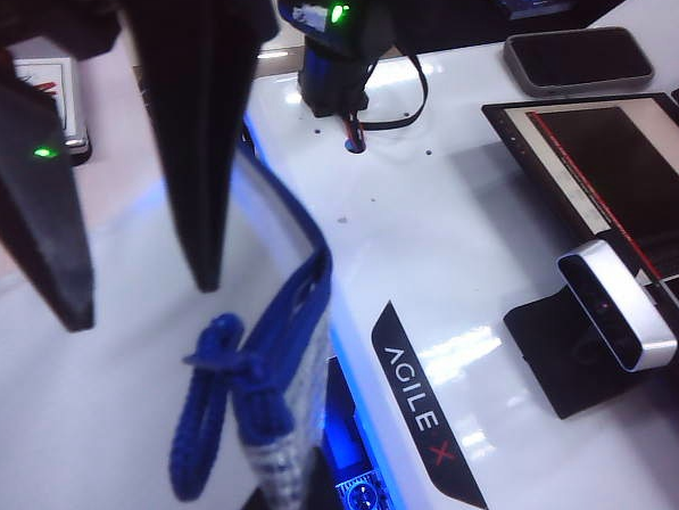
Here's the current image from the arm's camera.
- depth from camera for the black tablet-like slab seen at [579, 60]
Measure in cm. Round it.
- That's 55 cm.
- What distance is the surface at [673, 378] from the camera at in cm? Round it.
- Close to 38 cm.
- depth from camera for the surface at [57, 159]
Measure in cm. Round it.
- 15 cm or so.
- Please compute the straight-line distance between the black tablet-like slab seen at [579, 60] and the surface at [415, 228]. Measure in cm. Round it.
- Just about 29 cm.
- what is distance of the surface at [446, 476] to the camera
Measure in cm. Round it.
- It's about 33 cm away.
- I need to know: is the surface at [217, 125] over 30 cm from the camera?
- Nope.
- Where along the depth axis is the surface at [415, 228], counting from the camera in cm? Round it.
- 43 cm from the camera.
